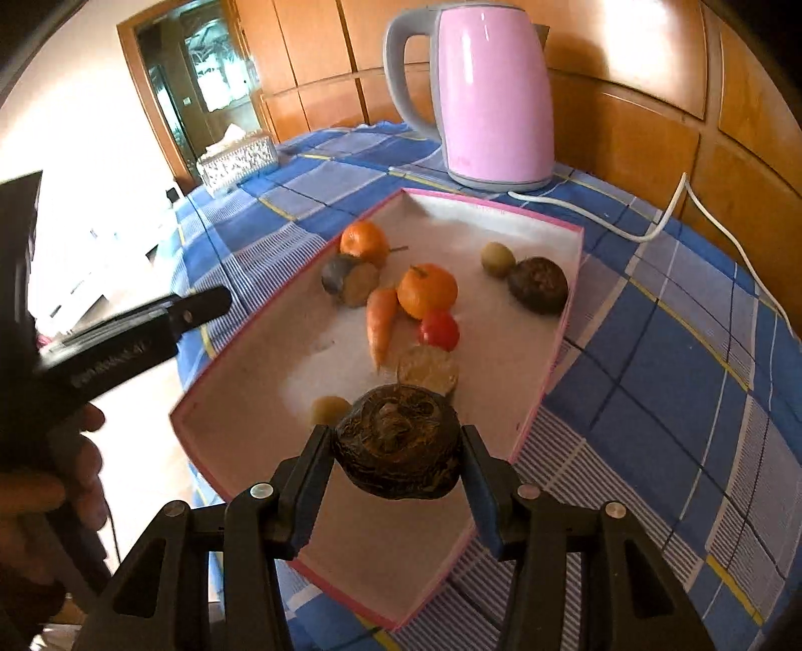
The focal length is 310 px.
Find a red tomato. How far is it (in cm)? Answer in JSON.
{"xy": [438, 328], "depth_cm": 18.0}
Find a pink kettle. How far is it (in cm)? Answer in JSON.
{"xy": [491, 93], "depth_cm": 22.9}
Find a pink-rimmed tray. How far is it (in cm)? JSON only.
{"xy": [377, 555], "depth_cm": 13.0}
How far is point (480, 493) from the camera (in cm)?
7.9
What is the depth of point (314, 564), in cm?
11.6
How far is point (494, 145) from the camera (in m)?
0.28
